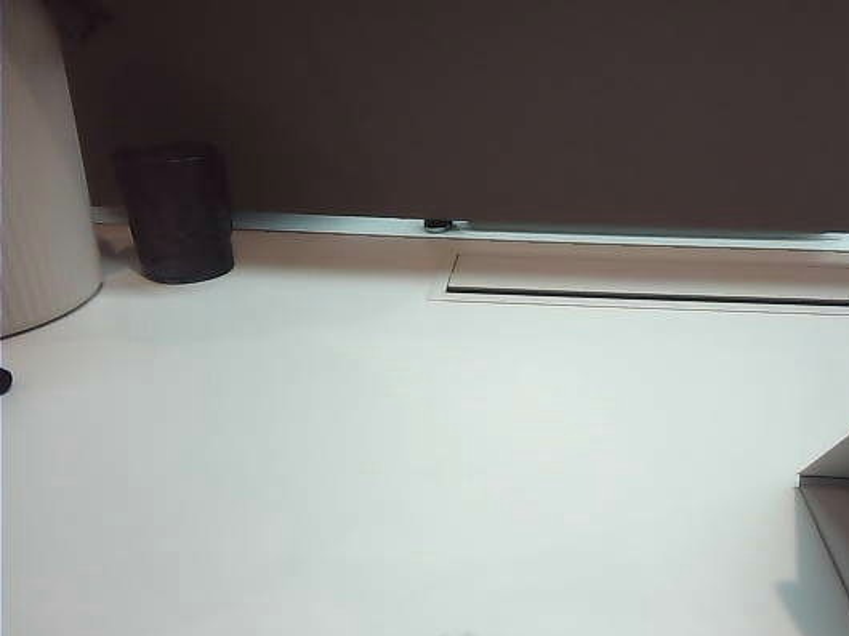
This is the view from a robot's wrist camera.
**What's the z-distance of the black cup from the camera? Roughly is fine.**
It's roughly 55 cm from the lens.

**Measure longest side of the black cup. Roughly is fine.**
I'd put the black cup at 11 cm.

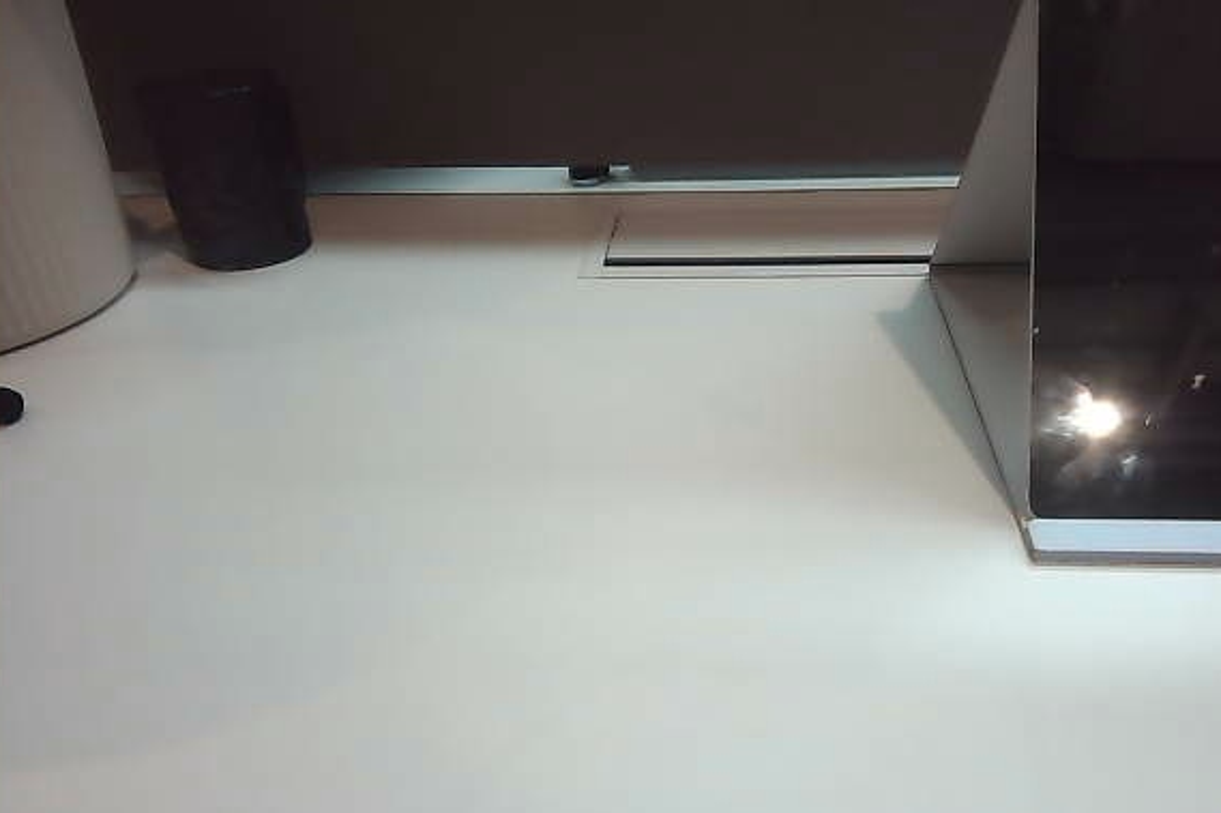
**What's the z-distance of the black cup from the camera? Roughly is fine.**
It's roughly 53 cm from the lens.

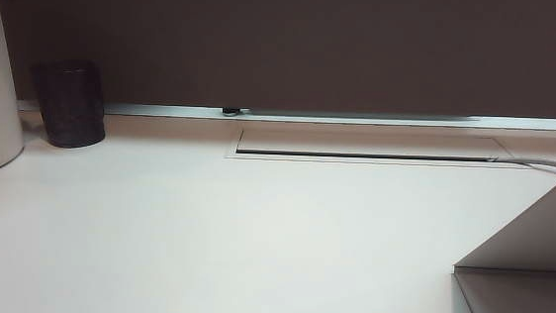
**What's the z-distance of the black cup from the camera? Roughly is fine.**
It's roughly 55 cm from the lens.

